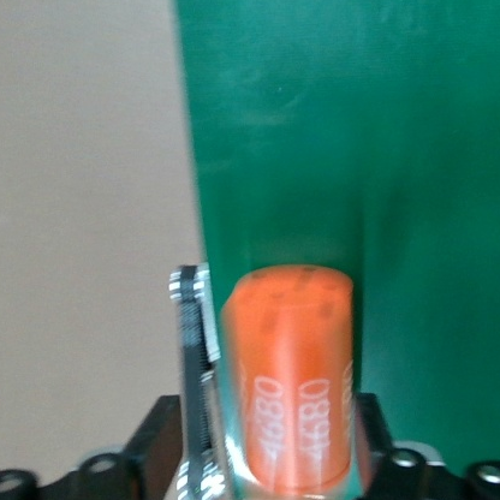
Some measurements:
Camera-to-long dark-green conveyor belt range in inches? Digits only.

6.6

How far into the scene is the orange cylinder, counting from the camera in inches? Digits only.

5.3

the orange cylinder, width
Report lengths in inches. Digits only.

1.5

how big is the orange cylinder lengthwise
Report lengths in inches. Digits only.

2.9

